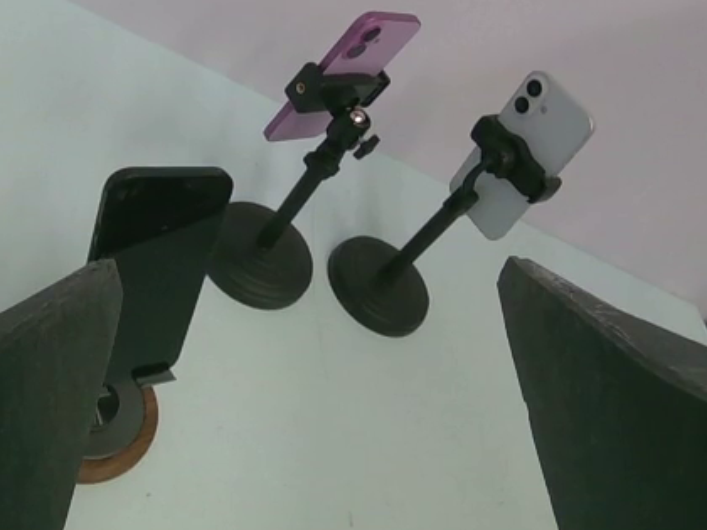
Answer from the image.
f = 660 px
Which is the farther of the low round-based stand at (116, 434) and the black phone at (159, 246) from the gripper's fingertips?
[A] the black phone
[B] the low round-based stand
[B]
Imagine someone sliding the purple phone at (344, 53) over to the white phone at (552, 125). Right or left, in the image?
[A] right
[B] left
[A]
Moving the white phone at (552, 125) toward the low round-based stand at (116, 434): up or down, as seen in the picture?
[A] up
[B] down
[B]
